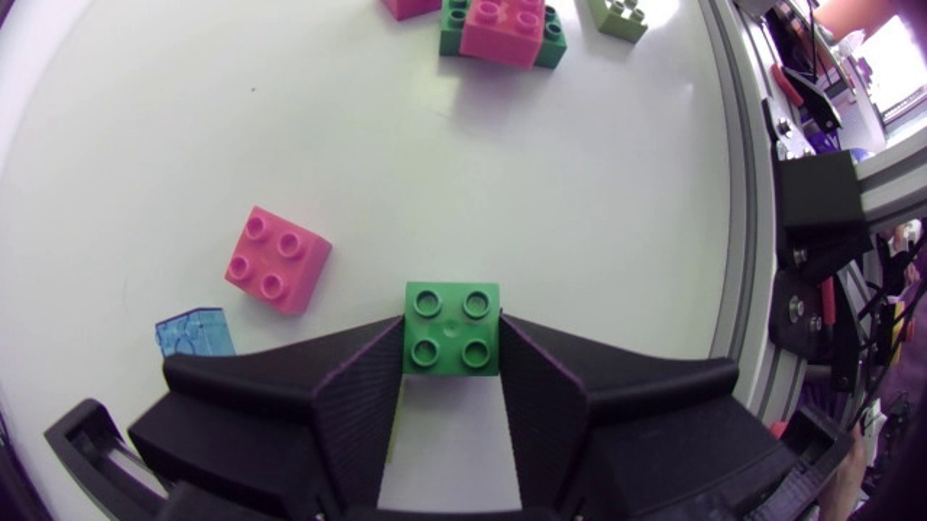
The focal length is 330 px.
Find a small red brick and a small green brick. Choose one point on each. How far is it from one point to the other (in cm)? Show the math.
Small red brick: at (277, 261), depth ≈ 10.6 cm
Small green brick: at (452, 319), depth ≈ 10.4 cm
Gap across the image ≈ 6.5 cm
Depth gap = 10.6 − 10.4 = 0.2 cm
Distance = √(gap across the image² + depth gap²) = √(6.5² + 0.2²) = 6.5 cm
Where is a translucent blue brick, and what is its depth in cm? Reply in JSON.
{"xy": [196, 332], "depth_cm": 9.8}
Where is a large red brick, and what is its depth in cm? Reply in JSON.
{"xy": [503, 29], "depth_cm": 10.9}
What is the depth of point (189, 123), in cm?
13.4
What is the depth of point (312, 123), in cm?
13.8
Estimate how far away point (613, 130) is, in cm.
15.0
